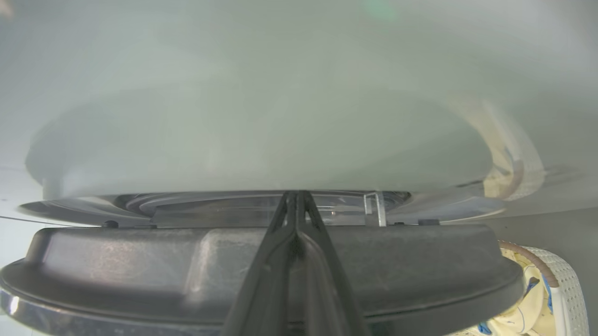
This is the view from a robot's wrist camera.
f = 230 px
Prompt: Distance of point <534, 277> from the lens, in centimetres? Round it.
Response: 34cm from the camera.

